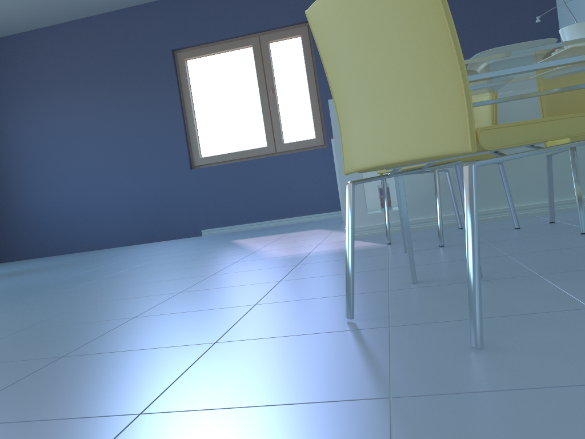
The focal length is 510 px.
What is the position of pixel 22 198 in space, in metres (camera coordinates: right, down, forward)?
(-3.07, -0.24, 5.75)

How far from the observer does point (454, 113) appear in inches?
34.4

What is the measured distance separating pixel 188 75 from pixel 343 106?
4.58m

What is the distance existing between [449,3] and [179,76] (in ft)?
9.16

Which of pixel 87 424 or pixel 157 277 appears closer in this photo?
pixel 87 424

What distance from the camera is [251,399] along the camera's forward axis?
78 cm

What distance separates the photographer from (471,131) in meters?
0.86

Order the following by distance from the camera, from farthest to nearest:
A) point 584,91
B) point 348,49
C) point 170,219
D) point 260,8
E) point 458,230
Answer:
point 170,219 > point 260,8 > point 458,230 > point 584,91 > point 348,49

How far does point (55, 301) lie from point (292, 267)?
1015 millimetres

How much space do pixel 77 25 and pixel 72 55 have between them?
32 cm

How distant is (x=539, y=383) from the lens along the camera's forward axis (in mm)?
692

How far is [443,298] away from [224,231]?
4241 mm

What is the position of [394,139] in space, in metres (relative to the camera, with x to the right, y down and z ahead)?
(0.20, -0.16, 0.98)

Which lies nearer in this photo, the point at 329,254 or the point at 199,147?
the point at 329,254

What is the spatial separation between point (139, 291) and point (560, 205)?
2161mm

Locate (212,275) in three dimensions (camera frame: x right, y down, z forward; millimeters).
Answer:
(-351, 248, 2229)

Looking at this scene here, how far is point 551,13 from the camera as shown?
15.1 feet

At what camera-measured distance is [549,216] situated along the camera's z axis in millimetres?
2300

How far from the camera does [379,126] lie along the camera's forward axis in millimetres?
1016

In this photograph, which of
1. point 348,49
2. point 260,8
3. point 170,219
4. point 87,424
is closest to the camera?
point 87,424

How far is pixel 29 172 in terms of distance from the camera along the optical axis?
18.7 feet

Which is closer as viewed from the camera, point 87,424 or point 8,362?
point 87,424

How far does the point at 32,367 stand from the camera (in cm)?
115
